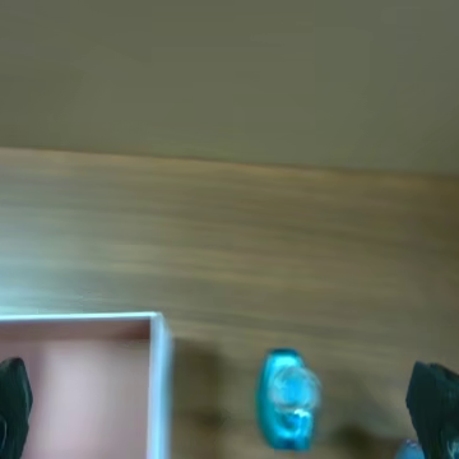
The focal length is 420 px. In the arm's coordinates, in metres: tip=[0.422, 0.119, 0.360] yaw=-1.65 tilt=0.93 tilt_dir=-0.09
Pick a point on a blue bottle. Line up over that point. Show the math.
Blue bottle: pixel (288, 393)
Spot straight below the gripper: (224, 435)
Error right in the picture ≈ 0.044 m
Error up in the picture ≈ 0.022 m
Picture right, in the arm's axes = (cos(yaw), sin(yaw)) = (cos(-1.65), sin(-1.65)) = (-0.079, -0.997)
Picture up, in the arm's axes = (-sin(yaw), cos(yaw)) = (0.997, -0.079)
Move = error right × picture right + error up × picture up = 0.044 × (-0.079, -0.997) + 0.022 × (0.997, -0.079) = (0.018, -0.046) m
New position = tip + move = (0.422, 0.119) + (0.018, -0.046) = (0.440, 0.073) m
Length of the move = √(0.018² + (-0.046)²) = 0.049 m
Lined up to begin with (within 0.02 m)? 0.049 ≥ 0.02, so no
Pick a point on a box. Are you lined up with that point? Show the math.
Box: pixel (96, 356)
Spot straight below the gripper: (224, 435)
Error right in the picture ≈ -0.145 m
Error up in the picture ≈ 0.078 m
Picture right, in the arm's axes = (cos(yaw), sin(yaw)) = (cos(-1.65), sin(-1.65)) = (-0.079, -0.997)
Picture up, in the arm's axes = (-sin(yaw), cos(yaw)) = (0.997, -0.079)
Move = error right × picture right + error up × picture up = -0.145 × (-0.079, -0.997) + 0.078 × (0.997, -0.079) = (0.089, 0.138) m
New position = tip + move = (0.422, 0.119) + (0.089, 0.138) = (0.511, 0.257) m
Length of the move = √(0.089² + 0.138²) = 0.164 m
Lined up (within 0.02 m)? 0.164 ≥ 0.02, so no
